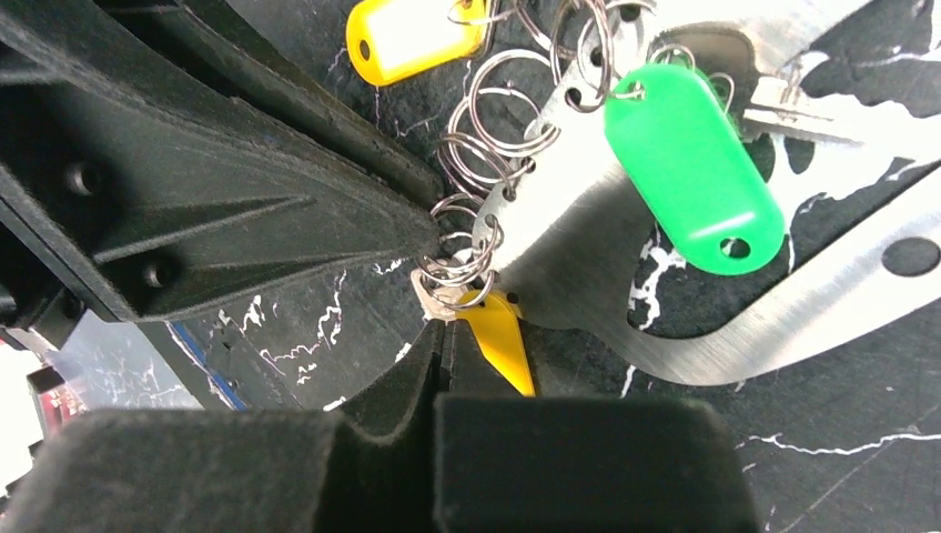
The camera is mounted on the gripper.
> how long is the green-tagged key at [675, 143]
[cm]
Roughly 4.8 centimeters
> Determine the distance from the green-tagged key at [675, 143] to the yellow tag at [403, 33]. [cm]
Roughly 7.6 centimeters
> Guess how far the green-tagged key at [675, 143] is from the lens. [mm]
Roughly 95 millimeters
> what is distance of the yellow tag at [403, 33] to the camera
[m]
Roughly 0.126 meters
